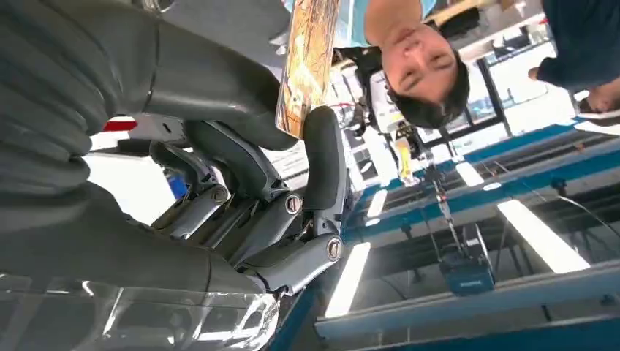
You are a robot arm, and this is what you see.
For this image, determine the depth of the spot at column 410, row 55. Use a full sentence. The spot at column 410, row 55 lies at roughly 0.66 m from the camera.
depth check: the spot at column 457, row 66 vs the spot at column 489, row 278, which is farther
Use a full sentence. Out of the spot at column 457, row 66 and the spot at column 489, row 278, the one further from the camera is the spot at column 489, row 278.
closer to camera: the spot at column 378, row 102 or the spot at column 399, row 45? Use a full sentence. Looking at the spot at column 378, row 102 and the spot at column 399, row 45, what sits nearer the lens is the spot at column 399, row 45.
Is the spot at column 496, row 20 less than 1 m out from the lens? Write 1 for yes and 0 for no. 0
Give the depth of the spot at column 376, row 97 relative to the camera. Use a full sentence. The z-distance from the camera to the spot at column 376, row 97 is 2.06 m.
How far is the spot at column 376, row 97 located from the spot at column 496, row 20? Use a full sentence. The real-world distance between the spot at column 376, row 97 and the spot at column 496, row 20 is approximately 1.18 m.
